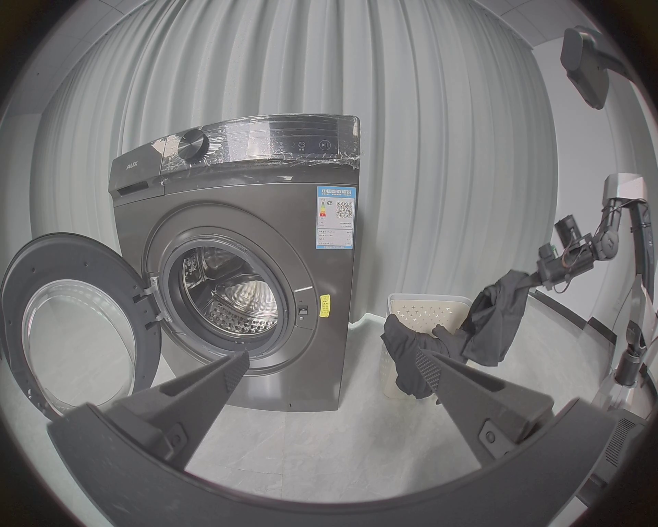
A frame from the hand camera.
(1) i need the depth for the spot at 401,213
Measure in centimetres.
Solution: I'd say 85.7 centimetres.
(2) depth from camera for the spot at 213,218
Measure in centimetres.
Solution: Somewhere near 29.8 centimetres.
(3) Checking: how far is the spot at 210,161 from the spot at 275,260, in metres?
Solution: Close to 0.217 metres.
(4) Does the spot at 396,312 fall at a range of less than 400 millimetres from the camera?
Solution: nope
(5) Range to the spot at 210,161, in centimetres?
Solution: The camera is 24.6 centimetres from the spot at 210,161.
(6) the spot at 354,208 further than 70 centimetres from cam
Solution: nope
